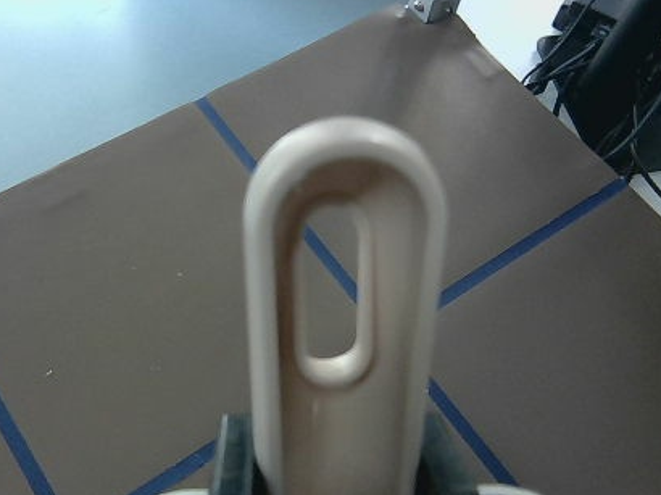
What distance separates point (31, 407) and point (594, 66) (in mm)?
545

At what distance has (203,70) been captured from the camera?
1648mm

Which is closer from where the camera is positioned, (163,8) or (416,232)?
(416,232)

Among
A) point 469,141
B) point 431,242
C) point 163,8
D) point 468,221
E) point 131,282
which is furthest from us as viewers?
point 163,8

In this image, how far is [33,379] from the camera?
1.522 ft

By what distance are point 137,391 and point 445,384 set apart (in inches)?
7.83

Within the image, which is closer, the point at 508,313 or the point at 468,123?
the point at 508,313

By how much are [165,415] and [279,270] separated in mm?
370

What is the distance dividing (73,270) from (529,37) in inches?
19.84

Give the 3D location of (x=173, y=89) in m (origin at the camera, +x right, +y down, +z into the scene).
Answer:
(-0.338, -0.339, 1.609)

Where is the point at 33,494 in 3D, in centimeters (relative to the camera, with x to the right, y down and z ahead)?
(-17.5, 14.6, 43.1)

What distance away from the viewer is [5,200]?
1.722 ft

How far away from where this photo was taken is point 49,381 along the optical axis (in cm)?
46.5

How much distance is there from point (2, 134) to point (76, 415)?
120.7cm

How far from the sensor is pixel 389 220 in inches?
4.79

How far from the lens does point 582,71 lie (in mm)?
718

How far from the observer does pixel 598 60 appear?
0.682m

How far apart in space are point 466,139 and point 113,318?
302 millimetres

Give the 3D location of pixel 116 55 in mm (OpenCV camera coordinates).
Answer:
(-468, -420, 1634)

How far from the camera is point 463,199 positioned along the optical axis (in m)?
0.570

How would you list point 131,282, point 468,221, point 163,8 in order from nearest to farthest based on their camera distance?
point 131,282, point 468,221, point 163,8

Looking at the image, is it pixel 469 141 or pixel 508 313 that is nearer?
pixel 508 313

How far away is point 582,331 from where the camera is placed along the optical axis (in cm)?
52.8
